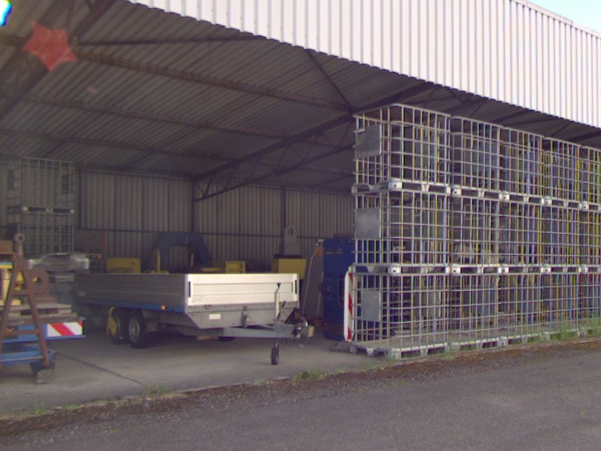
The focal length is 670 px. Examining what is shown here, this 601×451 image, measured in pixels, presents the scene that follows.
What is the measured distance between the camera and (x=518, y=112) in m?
17.0

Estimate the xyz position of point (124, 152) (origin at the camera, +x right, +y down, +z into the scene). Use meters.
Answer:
(-5.14, -2.05, 20.13)

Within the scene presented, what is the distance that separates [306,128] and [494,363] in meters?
10.6

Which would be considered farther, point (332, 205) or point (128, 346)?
point (332, 205)

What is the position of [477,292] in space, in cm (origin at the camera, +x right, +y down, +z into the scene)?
(272, 98, 1000)

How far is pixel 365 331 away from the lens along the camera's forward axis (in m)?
9.52

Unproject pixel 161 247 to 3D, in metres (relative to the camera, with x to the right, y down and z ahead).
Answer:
(-4.44, 0.68, 21.88)

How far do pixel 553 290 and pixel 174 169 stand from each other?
14.5m

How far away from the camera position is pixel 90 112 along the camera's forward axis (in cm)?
1629

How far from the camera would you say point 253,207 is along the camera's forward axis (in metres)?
24.6

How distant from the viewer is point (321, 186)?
86.6 ft

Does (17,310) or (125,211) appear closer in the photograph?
(17,310)

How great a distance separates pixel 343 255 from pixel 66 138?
993 centimetres

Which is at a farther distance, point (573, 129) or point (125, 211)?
point (125, 211)

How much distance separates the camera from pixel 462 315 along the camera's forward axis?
977 cm

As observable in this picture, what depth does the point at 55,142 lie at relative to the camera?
18.8m

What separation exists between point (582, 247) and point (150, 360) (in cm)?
905

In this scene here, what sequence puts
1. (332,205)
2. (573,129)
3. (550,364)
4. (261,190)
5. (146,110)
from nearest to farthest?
(550,364) < (146,110) < (573,129) < (261,190) < (332,205)

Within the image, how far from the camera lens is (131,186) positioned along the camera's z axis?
2198 centimetres

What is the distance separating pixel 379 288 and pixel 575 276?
700 cm

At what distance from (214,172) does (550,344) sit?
13.6 metres

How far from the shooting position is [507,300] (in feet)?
34.4

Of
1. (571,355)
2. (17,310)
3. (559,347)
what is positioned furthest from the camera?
(559,347)
